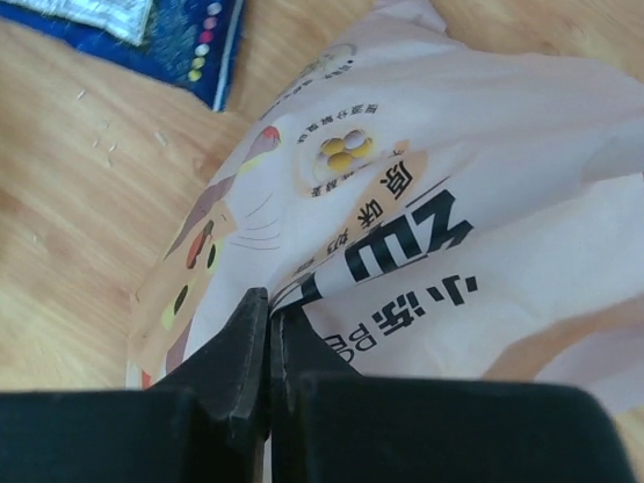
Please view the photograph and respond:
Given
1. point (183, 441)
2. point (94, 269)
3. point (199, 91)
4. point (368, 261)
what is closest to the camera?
point (183, 441)

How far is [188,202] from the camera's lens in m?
0.29

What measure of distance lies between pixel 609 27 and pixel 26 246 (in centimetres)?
34.9

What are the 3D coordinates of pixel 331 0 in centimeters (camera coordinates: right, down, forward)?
(0.4, -12.3, 25.6)

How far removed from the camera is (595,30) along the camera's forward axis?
0.883 ft

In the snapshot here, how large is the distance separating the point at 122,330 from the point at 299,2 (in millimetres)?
224

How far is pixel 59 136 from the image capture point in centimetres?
26.9

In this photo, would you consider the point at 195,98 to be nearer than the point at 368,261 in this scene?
No

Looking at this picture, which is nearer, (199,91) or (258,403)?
(258,403)

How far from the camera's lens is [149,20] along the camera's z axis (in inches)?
8.92

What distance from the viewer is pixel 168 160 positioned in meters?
0.28

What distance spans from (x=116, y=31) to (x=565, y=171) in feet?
0.69

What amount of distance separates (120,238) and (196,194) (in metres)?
0.06

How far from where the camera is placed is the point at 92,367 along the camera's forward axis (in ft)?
1.05

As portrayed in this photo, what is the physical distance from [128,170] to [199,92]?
6.8 cm

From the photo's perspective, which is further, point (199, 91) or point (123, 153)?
point (123, 153)

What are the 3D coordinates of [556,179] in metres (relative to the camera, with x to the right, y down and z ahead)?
(0.050, -0.013, 0.112)

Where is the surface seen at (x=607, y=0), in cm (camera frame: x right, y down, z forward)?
(14.2, -12.1, 26.5)

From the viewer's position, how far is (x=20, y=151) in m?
0.27

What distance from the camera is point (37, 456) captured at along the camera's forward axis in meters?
0.03

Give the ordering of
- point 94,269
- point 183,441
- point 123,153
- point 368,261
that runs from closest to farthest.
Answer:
point 183,441
point 368,261
point 123,153
point 94,269

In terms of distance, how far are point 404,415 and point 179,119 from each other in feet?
0.87

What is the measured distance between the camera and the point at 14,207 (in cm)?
28.2
